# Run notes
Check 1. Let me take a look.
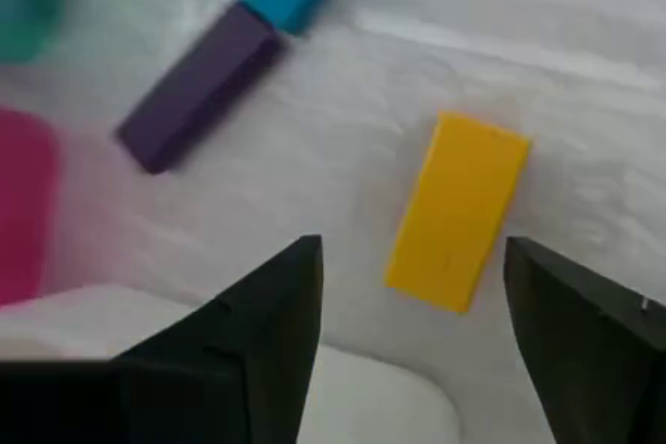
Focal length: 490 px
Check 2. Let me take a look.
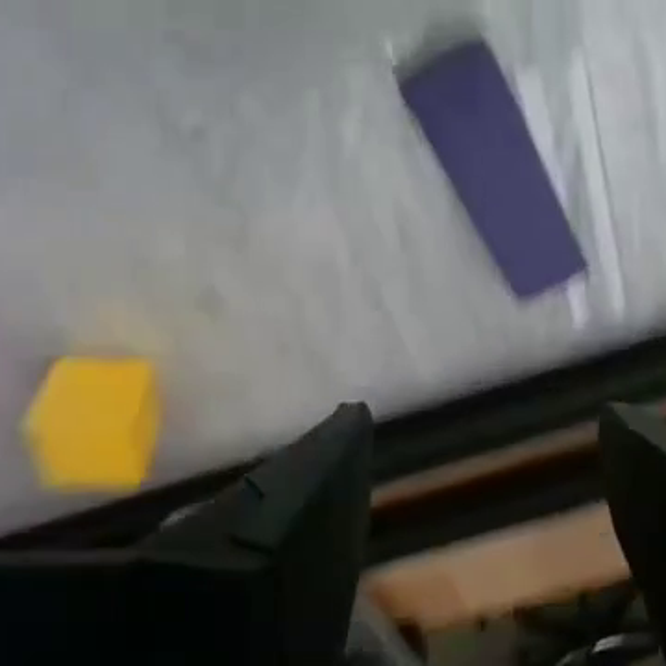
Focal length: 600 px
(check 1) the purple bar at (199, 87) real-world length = 8 centimeters.
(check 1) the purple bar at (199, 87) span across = 3 centimeters.
